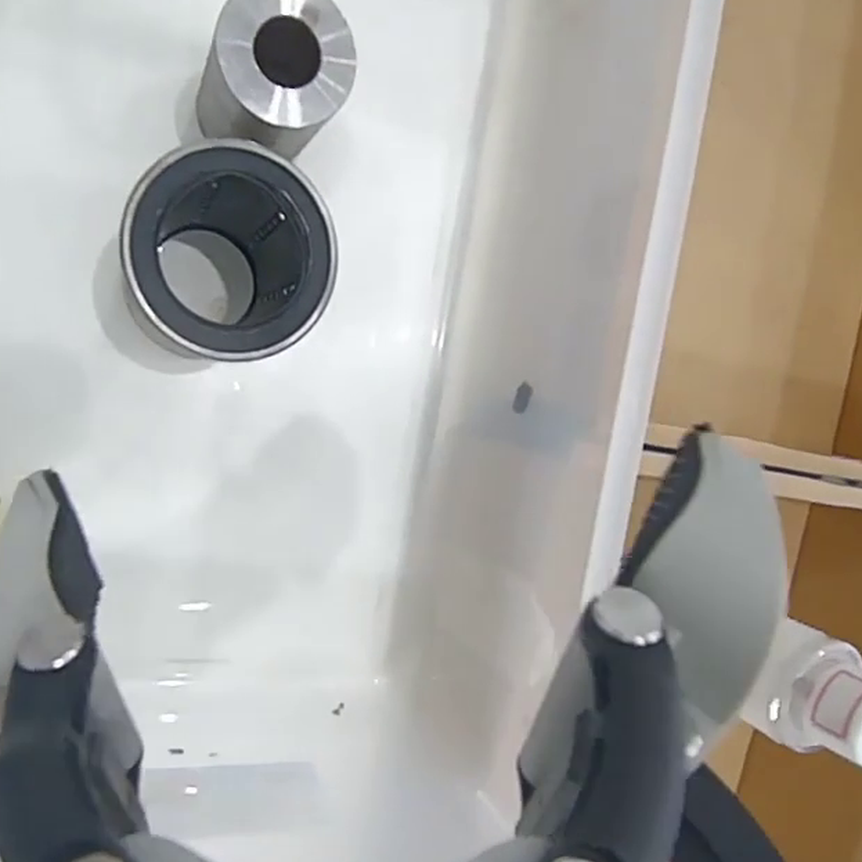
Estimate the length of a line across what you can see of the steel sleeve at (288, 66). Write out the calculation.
Real size ≈ 3.8 cm
Opposite edges: (210, 46), (354, 83)
Apparent size = √((354 - 210)² + (83 - 46)²) = 149 px
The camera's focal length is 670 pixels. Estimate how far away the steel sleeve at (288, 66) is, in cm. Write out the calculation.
Distance = focal length · real size / apparent size = 670 · 3.8 / 149 = 17.1 cm
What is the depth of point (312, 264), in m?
0.165
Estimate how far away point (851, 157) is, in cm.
30.3
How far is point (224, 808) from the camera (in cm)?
19.2
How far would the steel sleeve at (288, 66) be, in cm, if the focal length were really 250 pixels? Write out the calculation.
Distance = focal length · real size / apparent size = 250 · 3.8 / 149 = 6.4 cm
